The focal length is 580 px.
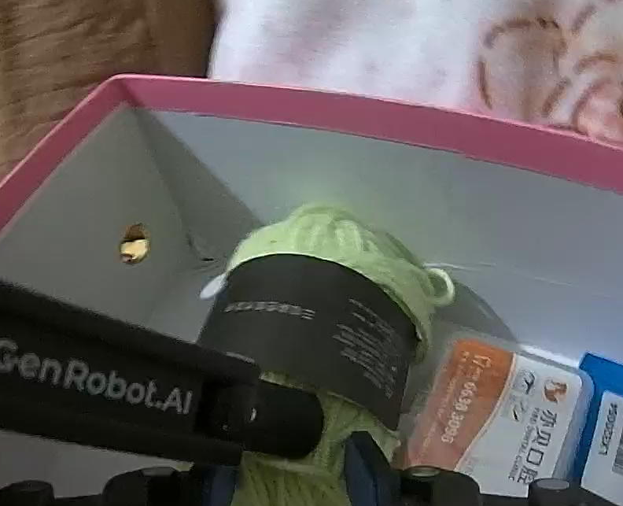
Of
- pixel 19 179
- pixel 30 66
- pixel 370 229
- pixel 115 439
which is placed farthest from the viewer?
pixel 30 66

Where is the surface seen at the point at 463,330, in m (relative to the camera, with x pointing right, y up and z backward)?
(0.058, -0.029, -0.218)

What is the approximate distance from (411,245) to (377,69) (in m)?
0.07

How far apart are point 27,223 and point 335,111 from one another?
0.12m

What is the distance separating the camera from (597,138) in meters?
0.18

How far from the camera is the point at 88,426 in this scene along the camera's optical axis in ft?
0.23

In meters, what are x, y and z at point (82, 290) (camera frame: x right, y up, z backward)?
(-0.096, -0.014, -0.233)

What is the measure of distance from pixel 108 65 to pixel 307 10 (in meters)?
0.11

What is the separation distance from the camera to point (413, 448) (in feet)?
0.59

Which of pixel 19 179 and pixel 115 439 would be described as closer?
pixel 115 439

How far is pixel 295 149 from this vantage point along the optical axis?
210mm

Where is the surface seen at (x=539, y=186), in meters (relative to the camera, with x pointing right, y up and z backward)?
(0.070, 0.022, -0.171)

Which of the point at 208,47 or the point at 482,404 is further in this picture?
the point at 208,47

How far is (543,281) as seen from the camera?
19.9cm

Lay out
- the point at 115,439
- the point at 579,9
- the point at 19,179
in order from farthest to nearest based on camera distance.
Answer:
the point at 19,179, the point at 579,9, the point at 115,439

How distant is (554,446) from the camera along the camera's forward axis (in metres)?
0.17

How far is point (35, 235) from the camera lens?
0.20 meters

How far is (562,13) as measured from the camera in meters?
0.17

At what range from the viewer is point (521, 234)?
18.9 cm

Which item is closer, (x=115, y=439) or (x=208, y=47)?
(x=115, y=439)

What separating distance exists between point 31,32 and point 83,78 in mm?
39

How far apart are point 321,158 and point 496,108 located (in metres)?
0.06

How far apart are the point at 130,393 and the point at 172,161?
185mm
